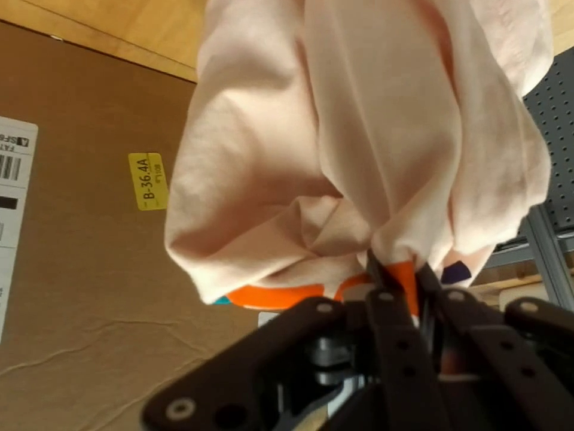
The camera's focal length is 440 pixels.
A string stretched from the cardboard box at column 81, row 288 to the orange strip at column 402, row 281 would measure 9.8 inches.
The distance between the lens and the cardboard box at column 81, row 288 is 12.3 inches.
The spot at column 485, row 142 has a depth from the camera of 6.1 inches.
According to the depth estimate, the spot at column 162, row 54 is 15.2 inches from the camera.
